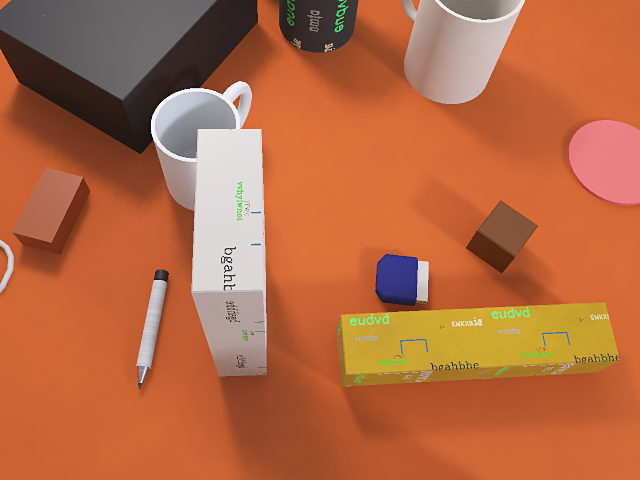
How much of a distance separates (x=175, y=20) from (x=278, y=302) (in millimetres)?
247

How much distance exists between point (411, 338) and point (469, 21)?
0.255 m

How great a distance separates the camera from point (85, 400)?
0.487m

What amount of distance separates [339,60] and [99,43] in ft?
0.730

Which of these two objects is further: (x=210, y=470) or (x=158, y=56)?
(x=158, y=56)

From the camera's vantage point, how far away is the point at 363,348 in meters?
0.477

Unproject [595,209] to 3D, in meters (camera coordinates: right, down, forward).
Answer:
(0.243, -0.027, 0.583)

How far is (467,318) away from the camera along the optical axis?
49.2cm

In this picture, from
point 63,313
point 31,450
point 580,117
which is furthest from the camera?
point 580,117

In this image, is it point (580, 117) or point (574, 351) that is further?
point (580, 117)

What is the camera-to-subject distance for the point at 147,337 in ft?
1.636

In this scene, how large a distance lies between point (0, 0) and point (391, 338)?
0.498 m

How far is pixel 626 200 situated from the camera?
584 millimetres

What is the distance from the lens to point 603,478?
486mm

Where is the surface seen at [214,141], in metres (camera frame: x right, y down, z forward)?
(-0.059, -0.056, 0.372)

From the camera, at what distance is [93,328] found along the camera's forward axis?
0.510m

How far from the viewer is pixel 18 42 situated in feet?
1.731
